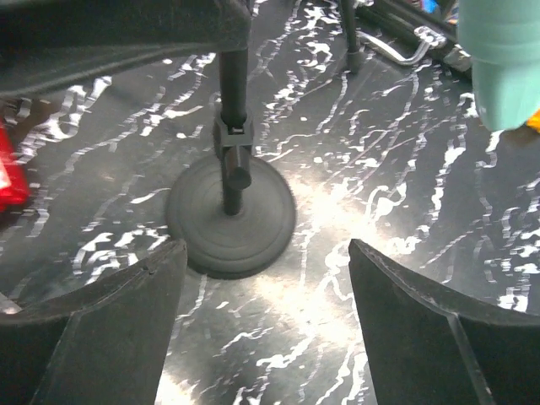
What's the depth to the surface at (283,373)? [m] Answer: 0.264m
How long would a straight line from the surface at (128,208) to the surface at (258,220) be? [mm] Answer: 115mm
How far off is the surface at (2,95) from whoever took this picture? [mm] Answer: 85mm
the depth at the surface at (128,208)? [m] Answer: 0.289m
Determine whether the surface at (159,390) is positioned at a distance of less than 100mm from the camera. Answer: No
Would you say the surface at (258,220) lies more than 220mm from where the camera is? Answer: Yes
